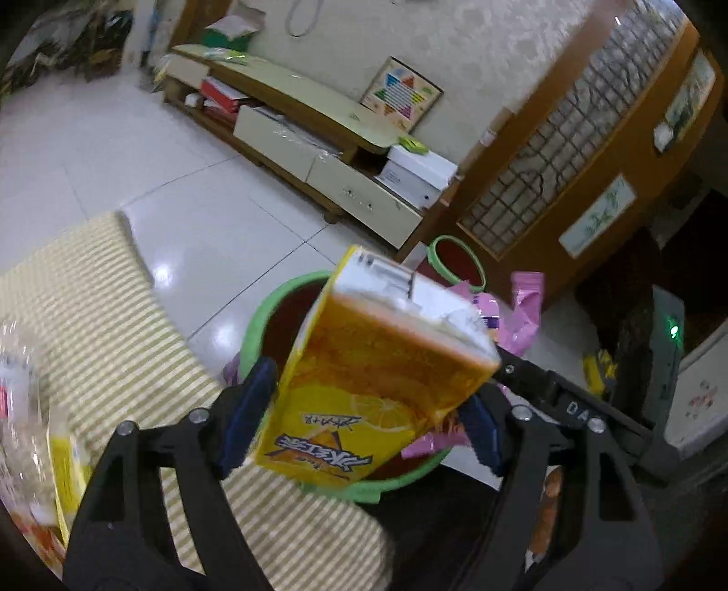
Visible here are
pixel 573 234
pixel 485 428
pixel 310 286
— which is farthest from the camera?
pixel 573 234

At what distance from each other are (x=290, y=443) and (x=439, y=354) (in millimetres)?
80

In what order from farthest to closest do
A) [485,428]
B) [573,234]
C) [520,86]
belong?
[573,234] → [520,86] → [485,428]

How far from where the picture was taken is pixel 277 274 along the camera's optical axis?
91.0 cm

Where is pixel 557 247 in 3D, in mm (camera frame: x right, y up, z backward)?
(942, 178, -1106)

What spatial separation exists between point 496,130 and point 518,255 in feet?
2.008

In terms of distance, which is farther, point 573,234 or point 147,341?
point 573,234

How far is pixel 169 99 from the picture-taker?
115.3 cm

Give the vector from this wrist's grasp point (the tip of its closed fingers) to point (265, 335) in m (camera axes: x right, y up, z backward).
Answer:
(-0.092, -0.013, -0.118)

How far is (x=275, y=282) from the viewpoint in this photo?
2.912 ft

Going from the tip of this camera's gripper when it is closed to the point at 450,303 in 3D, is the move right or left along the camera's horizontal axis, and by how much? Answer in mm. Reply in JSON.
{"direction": "right", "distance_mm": 31}

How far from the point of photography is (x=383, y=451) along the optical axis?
0.105m

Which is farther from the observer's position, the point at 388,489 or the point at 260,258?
the point at 260,258

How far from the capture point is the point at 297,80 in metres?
1.087

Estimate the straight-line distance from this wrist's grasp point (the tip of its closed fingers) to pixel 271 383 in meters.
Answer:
0.047

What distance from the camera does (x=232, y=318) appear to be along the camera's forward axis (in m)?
0.744

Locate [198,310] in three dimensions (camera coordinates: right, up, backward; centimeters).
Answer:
(-47.2, -7.4, -70.0)

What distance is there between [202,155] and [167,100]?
0.848 m

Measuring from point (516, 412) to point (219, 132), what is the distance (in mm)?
1572

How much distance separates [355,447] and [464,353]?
0.066 m

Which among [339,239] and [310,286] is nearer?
[310,286]

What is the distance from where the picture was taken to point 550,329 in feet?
5.115

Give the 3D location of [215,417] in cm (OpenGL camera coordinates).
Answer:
(-4.7, -4.3, -7.3)

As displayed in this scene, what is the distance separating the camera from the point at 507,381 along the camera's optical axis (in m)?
0.152

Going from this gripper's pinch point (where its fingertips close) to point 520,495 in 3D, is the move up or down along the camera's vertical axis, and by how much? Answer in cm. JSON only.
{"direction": "down", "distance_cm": 1.7}

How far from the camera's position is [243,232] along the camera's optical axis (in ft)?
3.080

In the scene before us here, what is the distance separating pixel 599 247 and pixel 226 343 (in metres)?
1.598
